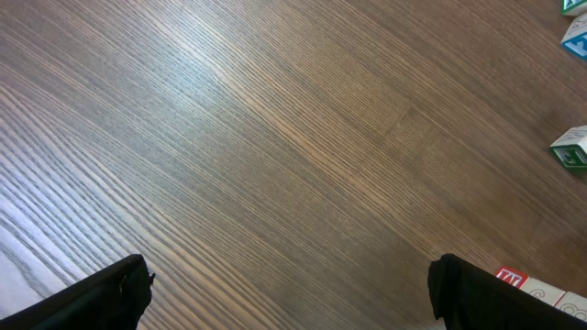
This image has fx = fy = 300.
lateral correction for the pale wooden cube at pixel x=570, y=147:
right
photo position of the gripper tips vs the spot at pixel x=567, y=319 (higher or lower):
higher
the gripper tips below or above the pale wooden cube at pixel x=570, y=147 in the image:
below
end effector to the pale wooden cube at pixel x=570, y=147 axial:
18 centimetres
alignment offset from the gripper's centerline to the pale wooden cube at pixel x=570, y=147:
right 25 centimetres; down 3 centimetres
